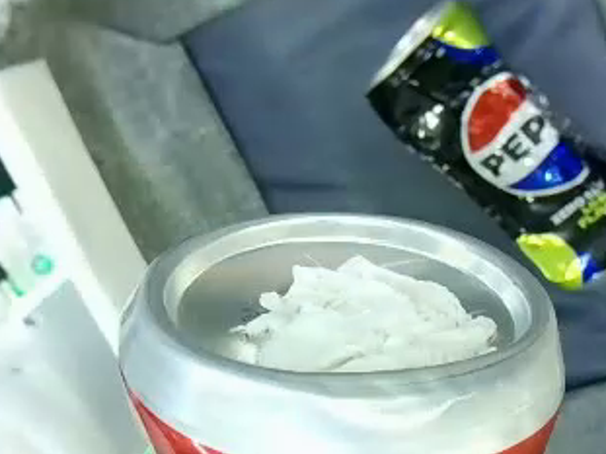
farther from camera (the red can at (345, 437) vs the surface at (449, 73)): the surface at (449, 73)
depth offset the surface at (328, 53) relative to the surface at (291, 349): 18cm
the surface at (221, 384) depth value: 9cm
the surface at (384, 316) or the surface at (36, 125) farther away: the surface at (36, 125)
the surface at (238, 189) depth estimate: 30cm
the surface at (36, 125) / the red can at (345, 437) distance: 18cm
